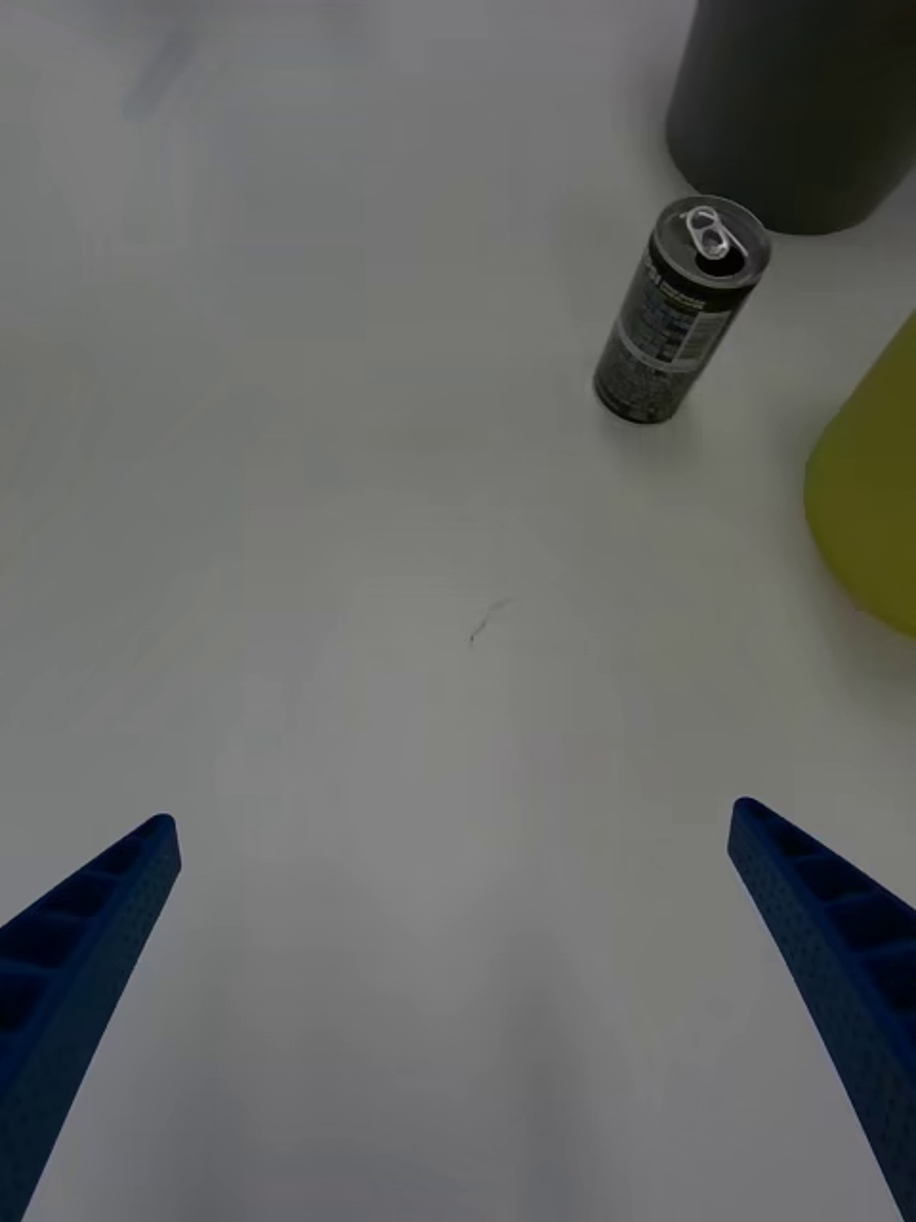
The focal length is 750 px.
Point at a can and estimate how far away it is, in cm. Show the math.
Pixel: (695, 270)
Opposite edges: (624, 417), (732, 202)
Apparent size = √((732 − 624)² + (417 − 202)²) = 241 px
Real size ≈ 11.0 cm
Depth = focal length × real size / apparent size = 750 × 11.0 / 241 = 34.2 cm
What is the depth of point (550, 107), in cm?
49.1
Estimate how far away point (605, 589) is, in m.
0.370
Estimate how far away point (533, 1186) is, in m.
0.277
